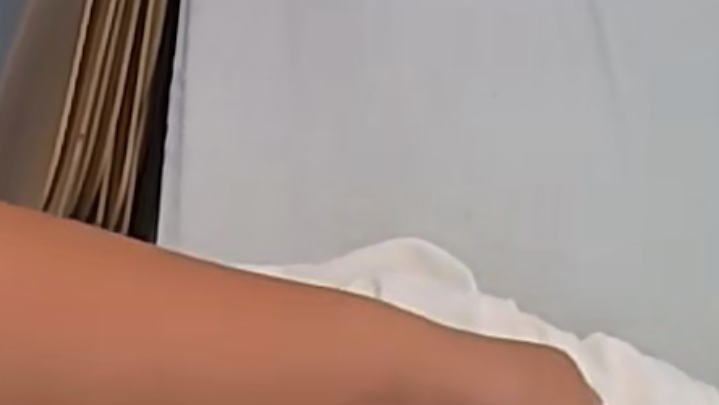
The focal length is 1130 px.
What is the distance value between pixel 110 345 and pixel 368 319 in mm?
101

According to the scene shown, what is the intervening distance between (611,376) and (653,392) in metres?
0.025

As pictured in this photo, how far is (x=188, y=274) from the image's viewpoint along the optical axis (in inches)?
16.49

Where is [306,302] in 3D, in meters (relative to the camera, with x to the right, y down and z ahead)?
(-0.020, 0.038, 0.436)

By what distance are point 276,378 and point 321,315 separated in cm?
3.0

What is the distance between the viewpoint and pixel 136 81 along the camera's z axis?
92.3cm

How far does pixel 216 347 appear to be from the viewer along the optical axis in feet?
1.364

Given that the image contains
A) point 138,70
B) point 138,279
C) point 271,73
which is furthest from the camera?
point 138,70

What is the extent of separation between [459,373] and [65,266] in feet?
0.520

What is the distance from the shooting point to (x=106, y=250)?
406 millimetres

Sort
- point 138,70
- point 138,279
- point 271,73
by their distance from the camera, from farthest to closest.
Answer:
point 138,70
point 271,73
point 138,279

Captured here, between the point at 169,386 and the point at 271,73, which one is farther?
the point at 271,73

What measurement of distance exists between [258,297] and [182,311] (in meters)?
0.031

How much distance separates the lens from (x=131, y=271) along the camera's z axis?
40.7cm

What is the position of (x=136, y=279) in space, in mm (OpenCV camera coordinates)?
(-81, 28, 407)

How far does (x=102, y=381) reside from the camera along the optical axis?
15.79 inches

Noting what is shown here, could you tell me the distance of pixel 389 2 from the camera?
82.7cm

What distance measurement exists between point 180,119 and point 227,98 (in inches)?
1.39

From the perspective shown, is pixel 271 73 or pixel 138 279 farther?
pixel 271 73

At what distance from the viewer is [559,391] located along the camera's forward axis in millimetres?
475

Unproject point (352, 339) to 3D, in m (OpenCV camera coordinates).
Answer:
(-0.003, 0.053, 0.435)

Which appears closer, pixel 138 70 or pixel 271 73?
pixel 271 73

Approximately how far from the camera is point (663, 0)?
82.6 cm
